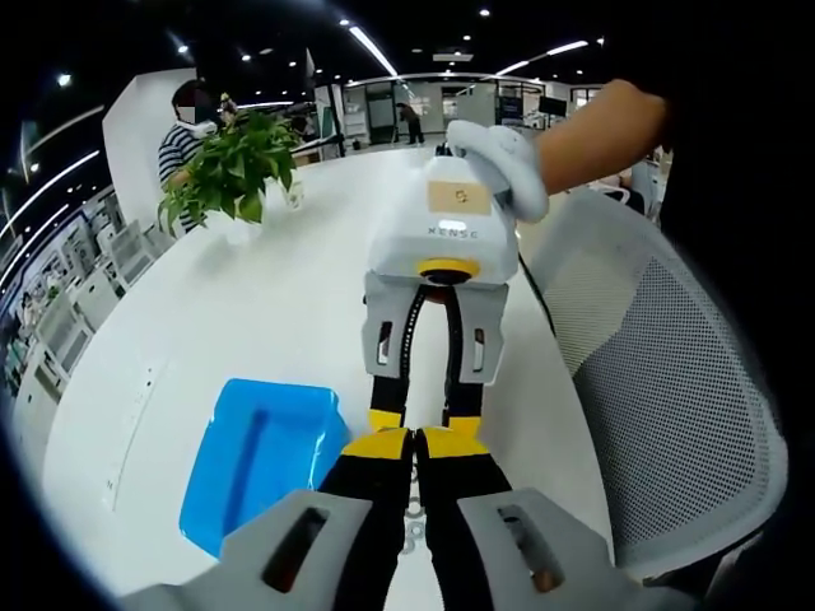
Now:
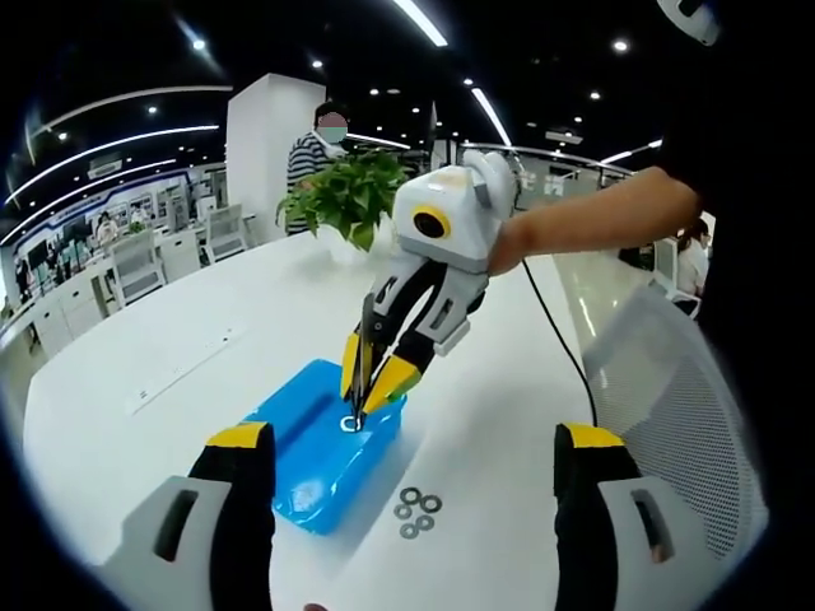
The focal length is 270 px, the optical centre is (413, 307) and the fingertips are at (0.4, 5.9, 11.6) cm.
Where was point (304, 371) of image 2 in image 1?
[222, 399]
